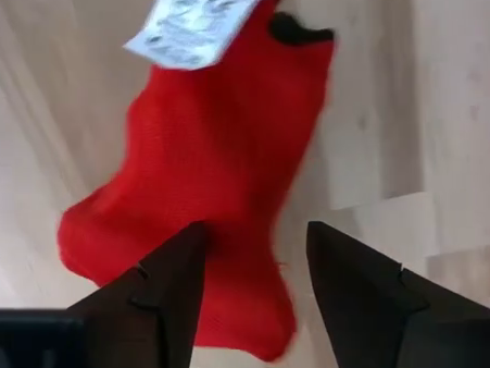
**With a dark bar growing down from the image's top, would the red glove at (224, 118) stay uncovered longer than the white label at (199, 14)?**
Yes

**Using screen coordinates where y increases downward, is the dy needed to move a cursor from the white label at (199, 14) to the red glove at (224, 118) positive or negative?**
Positive

